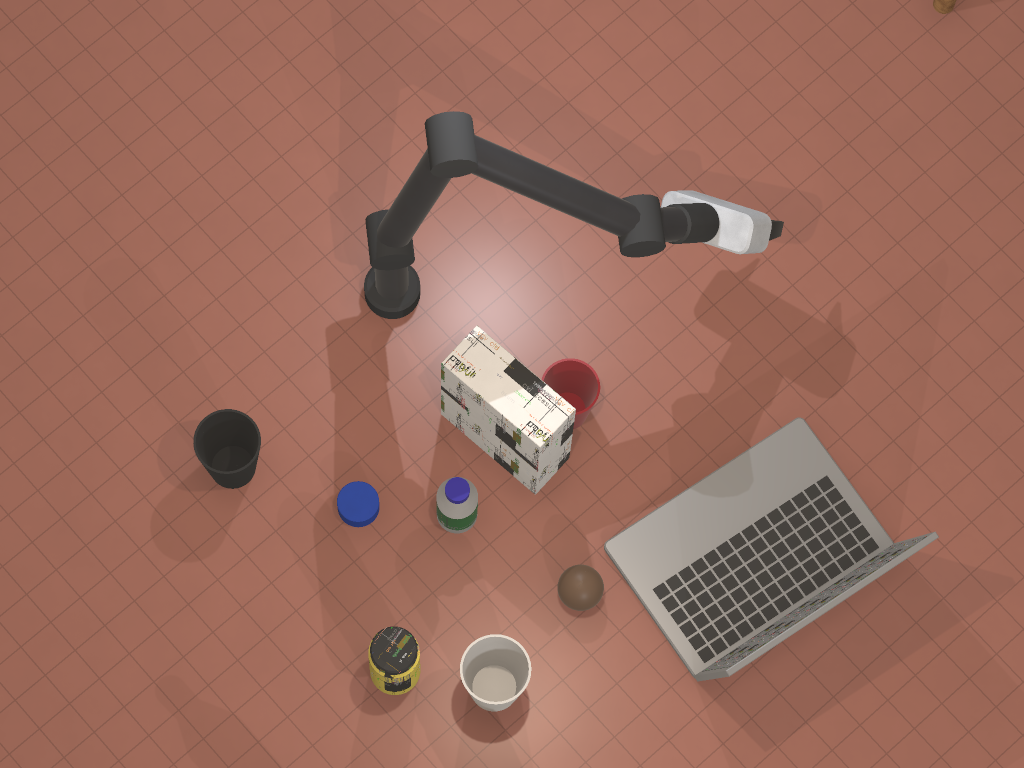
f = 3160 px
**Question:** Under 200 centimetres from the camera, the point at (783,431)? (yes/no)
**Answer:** no

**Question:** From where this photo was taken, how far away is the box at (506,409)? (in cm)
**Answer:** 373 centimetres

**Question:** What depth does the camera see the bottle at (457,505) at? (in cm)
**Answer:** 381 centimetres

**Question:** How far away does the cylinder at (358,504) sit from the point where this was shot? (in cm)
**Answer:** 387 centimetres

